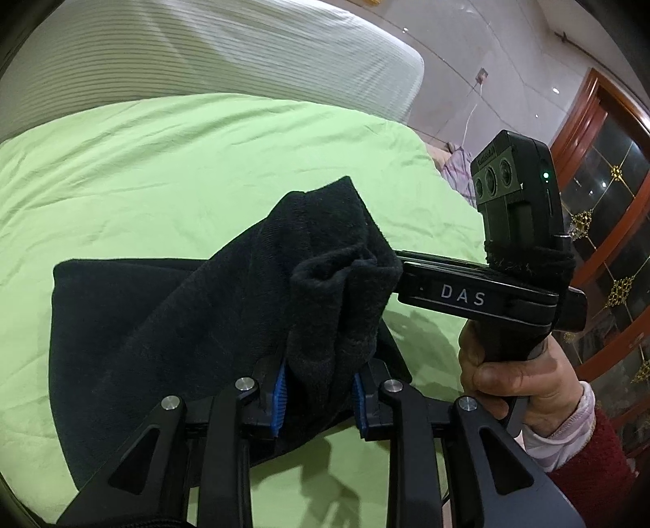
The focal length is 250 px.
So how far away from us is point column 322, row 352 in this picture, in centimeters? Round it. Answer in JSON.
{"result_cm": 8}

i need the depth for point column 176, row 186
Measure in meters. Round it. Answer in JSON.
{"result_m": 0.27}

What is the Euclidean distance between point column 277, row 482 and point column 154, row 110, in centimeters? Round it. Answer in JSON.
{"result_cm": 56}

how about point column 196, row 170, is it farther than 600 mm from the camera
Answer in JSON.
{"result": false}

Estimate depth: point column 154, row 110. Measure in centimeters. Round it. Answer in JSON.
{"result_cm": 31}

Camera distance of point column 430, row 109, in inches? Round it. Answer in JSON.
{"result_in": 40}

